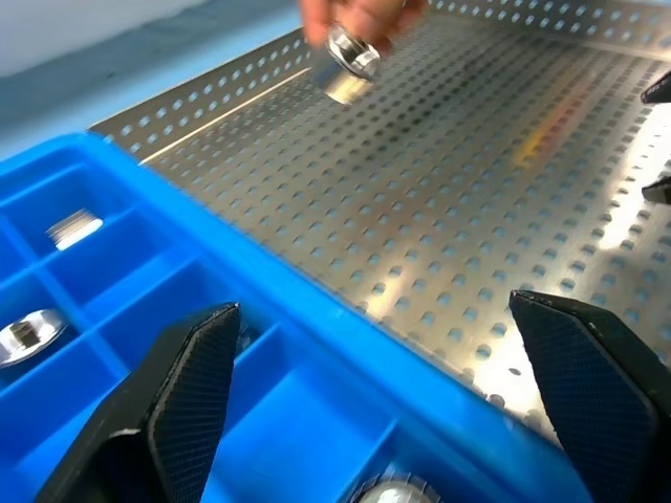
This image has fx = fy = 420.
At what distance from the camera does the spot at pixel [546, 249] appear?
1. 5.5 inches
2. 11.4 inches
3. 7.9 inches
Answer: 2
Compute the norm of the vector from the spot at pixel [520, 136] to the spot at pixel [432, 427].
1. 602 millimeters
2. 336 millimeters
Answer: 2
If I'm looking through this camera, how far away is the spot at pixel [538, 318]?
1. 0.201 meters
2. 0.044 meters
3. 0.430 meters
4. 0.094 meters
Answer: 4
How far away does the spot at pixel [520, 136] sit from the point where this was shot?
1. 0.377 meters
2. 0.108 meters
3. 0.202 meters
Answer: 1
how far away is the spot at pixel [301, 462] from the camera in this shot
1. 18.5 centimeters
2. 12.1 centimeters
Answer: 1
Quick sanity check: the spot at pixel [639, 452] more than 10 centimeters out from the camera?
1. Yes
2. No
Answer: 2
